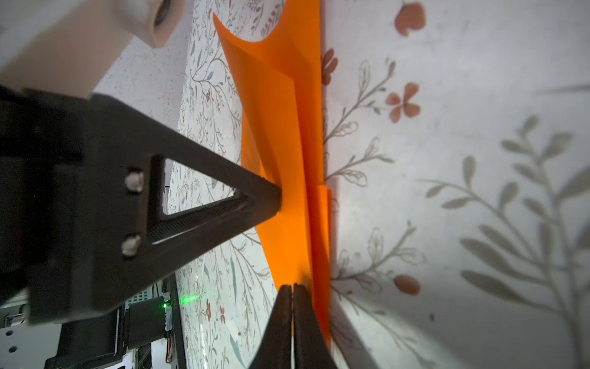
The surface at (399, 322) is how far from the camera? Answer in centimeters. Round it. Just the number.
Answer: 7
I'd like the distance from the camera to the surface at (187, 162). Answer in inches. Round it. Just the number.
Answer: 3
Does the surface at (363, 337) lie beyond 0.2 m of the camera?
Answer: nope
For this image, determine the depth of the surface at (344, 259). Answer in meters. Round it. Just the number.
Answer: 0.09
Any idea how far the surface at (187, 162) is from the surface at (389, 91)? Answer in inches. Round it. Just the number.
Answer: 3
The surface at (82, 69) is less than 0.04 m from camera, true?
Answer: nope
